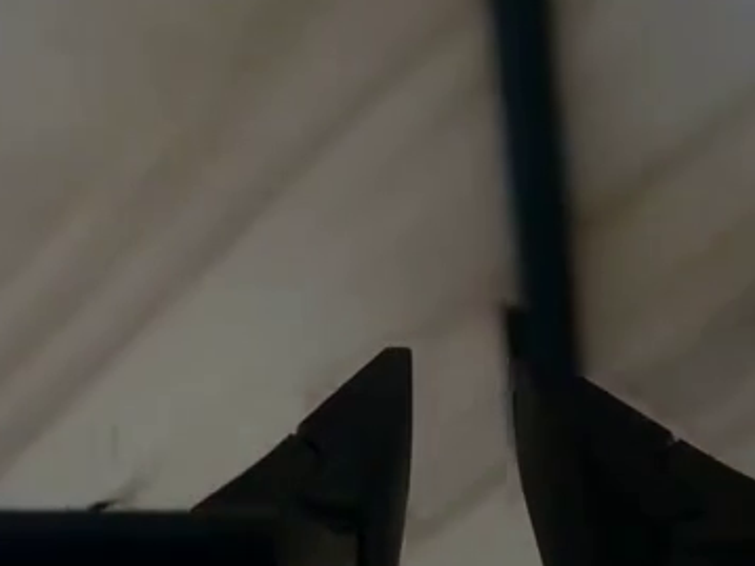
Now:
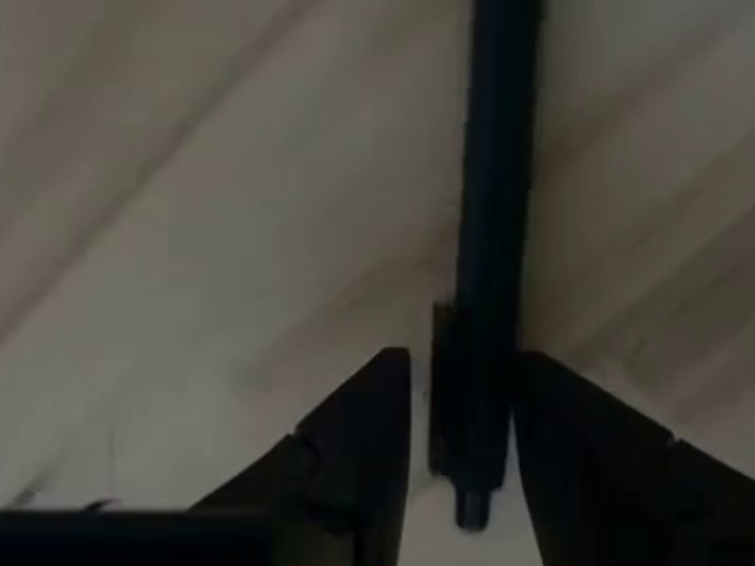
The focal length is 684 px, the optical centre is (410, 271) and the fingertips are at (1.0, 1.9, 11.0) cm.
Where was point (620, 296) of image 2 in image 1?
[656, 334]
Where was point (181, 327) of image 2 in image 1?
[272, 350]
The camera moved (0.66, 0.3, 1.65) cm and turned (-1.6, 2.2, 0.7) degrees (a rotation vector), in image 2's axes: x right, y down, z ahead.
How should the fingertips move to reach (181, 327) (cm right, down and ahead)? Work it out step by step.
Same point in image 1: (272, 350)
Lens distortion: small
Corrected for the turn = (272, 350) rotated by (1.6, -2.2, -0.7) degrees = (246, 333)
Parallax in x = 246 - 181 = 65 px
Pixels from centre = 246 - 410 = -164 px
Depth = (focal length · move right - pixels from centre · move ahead) / parallax = (684 · 0.66 - (-164) · 1.65) / 65 = (451.44 - (-270.6)) / 65 = 722.04 / 65 = 11.1 cm
Right of the camera = (x - centre x) · depth / focal length = (181 - 410) · 11.1 / 684 = -3.7 cm
Down from the camera = (y - centre y) · depth / focal length = (327 - 271) · 11.1 / 684 = 0.9 cm
Offset = (right, down, depth) - fingertips = (-3.7, 0.9, 11.1) - (1.0, 1.9, 11.0) = (-4.7, -1.0, 0.1) cm
Is that point where the fingertips would close? maybe
